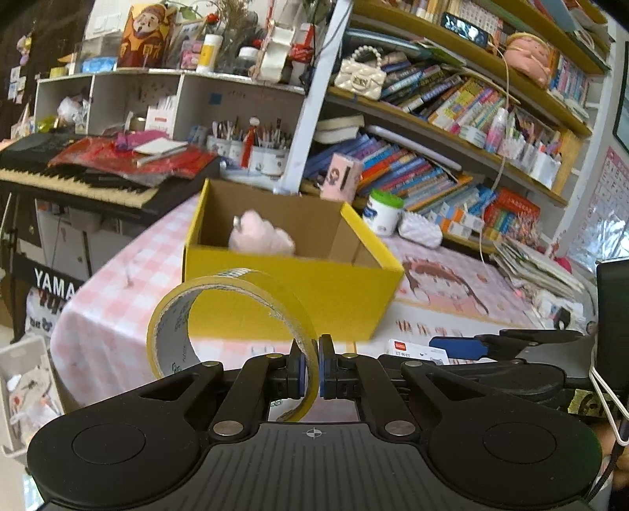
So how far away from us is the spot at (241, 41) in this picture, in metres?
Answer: Roughly 0.668 metres from the viewpoint.
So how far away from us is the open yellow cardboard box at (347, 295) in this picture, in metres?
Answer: Roughly 0.318 metres from the viewpoint.
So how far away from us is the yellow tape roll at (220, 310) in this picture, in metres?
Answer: Roughly 0.290 metres from the viewpoint.
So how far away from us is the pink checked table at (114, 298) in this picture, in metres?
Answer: Roughly 0.305 metres from the viewpoint.
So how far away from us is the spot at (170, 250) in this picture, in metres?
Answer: Roughly 0.427 metres from the viewpoint.
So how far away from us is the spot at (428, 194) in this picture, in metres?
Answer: Roughly 0.842 metres from the viewpoint.
